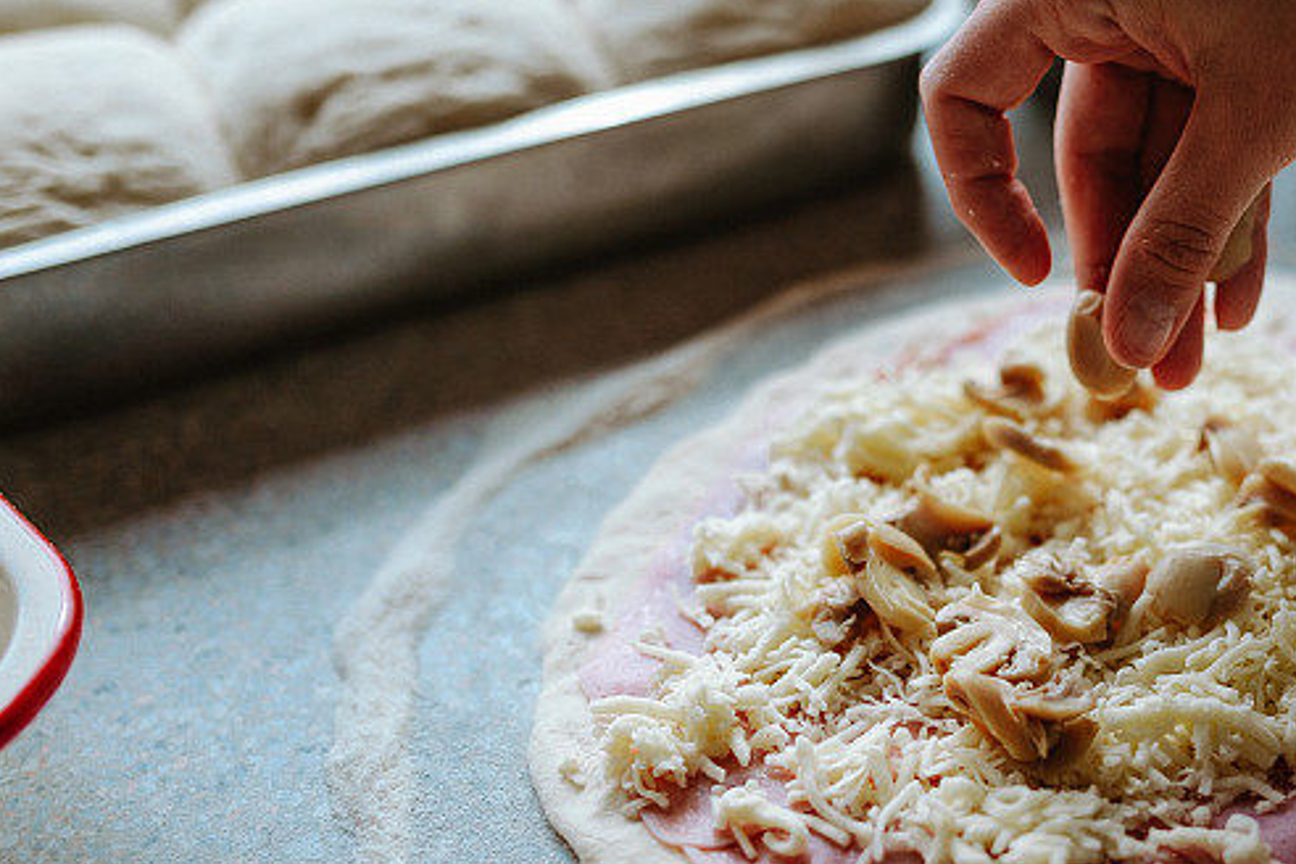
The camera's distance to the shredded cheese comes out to 48.8 centimetres.
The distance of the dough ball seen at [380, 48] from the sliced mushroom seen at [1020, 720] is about 31.2 centimetres.
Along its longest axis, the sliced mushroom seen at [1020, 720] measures 3.5 centimetres.
